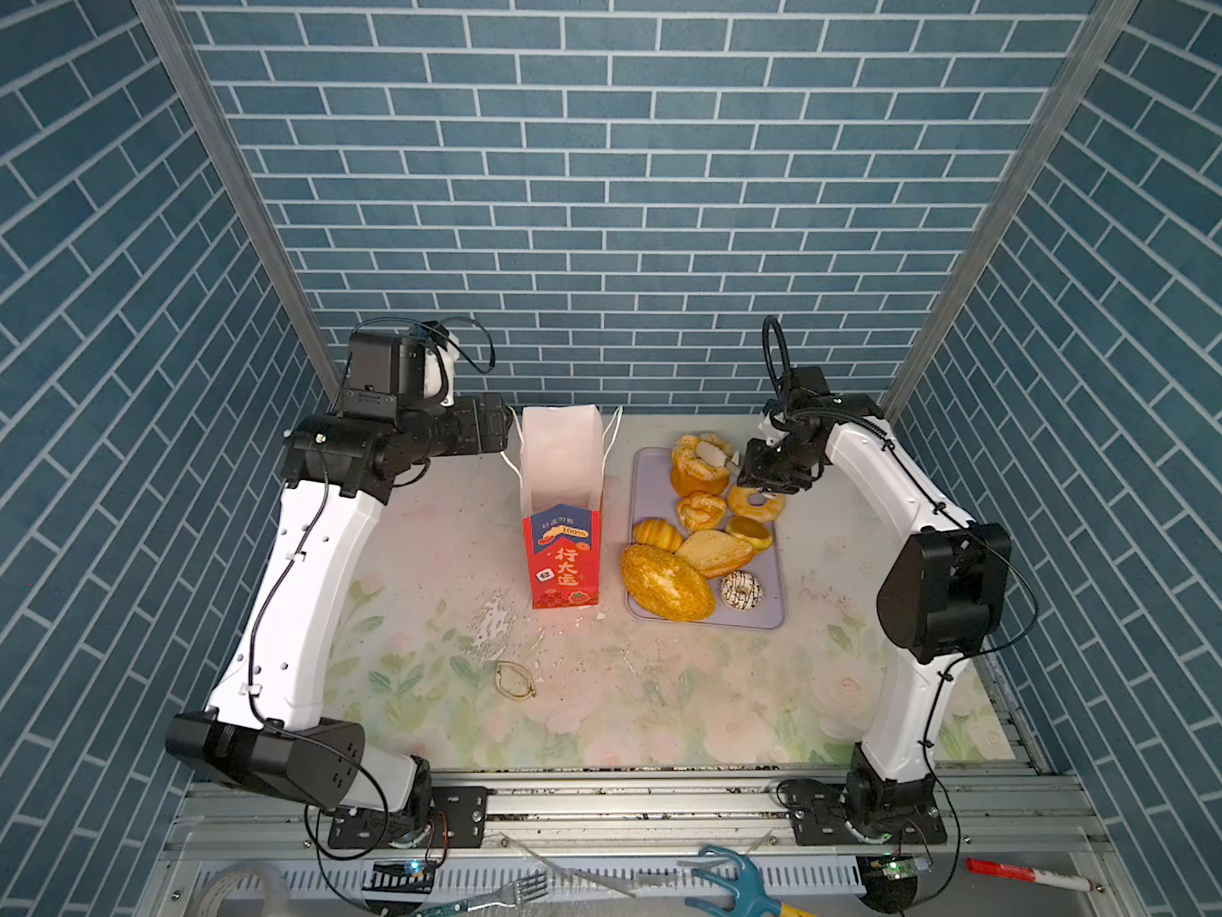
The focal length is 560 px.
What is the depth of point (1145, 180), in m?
0.69
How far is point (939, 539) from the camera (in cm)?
52.4
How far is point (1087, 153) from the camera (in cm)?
77.5
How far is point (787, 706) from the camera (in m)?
0.85
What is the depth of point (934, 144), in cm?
85.4
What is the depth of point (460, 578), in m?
0.99
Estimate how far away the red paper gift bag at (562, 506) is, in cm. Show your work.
Opposite edges: (562, 401), (562, 610)
Actual size: about 34.7 cm
Size in pixels = 610 - 401 = 209 px
Distance from the camera = focal length * actual size / size in pixels = 560 * 34.7 / 209 = 93.0 cm
